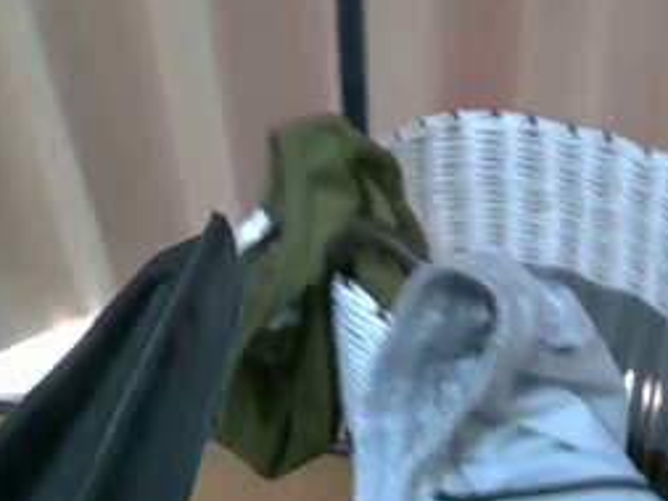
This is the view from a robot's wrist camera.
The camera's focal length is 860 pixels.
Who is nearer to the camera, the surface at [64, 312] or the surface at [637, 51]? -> The surface at [637, 51].
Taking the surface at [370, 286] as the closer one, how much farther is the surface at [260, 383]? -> 9.1 cm.
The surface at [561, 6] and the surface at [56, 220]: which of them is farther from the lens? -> The surface at [56, 220].
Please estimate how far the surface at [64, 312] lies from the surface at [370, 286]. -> 76.3 cm.
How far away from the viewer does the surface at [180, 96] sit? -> 97.2 cm.
